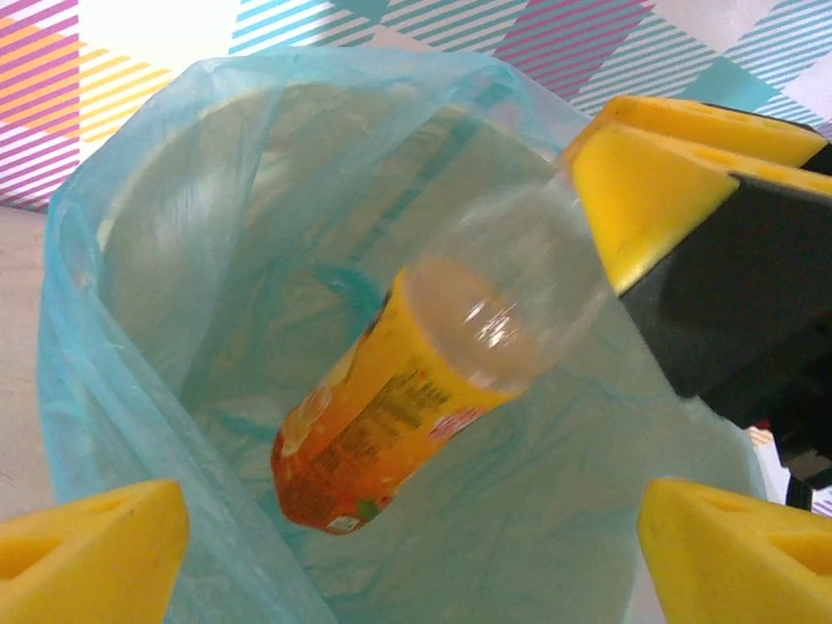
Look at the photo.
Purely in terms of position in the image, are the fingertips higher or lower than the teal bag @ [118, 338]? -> lower
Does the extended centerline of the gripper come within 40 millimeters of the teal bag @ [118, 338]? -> no
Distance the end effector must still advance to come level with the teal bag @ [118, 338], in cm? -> ~3 centimeters
